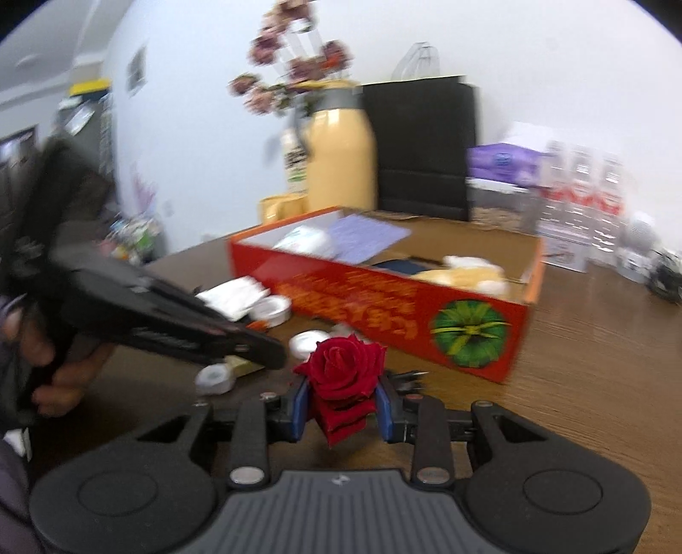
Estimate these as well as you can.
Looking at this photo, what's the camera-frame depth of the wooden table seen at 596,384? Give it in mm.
206 mm
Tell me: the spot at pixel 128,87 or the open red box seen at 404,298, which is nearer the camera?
The open red box seen at 404,298
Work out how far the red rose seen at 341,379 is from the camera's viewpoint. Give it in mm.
128 mm
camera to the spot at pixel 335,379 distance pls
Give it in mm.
130 mm
